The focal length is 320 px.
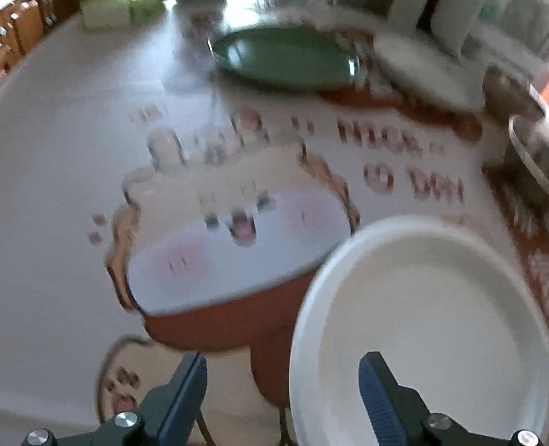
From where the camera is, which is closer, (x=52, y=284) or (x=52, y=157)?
(x=52, y=284)

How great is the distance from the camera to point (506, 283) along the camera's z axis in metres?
0.205

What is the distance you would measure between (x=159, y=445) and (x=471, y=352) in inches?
8.67

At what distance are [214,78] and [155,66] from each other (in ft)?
0.259

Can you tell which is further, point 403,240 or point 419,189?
point 419,189

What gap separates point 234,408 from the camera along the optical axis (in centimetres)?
15.1

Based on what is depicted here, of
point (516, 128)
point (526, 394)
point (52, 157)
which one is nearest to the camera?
point (526, 394)

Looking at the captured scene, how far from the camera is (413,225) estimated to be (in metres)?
0.216

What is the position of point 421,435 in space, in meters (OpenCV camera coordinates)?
(0.037, 0.051, 0.059)

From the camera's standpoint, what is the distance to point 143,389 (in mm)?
149

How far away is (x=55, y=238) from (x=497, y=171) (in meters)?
0.456

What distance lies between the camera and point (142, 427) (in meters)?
0.062

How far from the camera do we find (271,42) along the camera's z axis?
37.1 centimetres

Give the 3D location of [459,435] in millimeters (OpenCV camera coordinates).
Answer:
(46, 50, 55)

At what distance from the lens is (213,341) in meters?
0.171

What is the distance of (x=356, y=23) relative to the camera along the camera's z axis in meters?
0.509

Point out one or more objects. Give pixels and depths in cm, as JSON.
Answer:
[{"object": "white plates", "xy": [427, 341], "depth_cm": 18.7}, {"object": "tablecloth", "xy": [38, 185], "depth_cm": 21.5}]

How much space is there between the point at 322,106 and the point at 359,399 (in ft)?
0.879
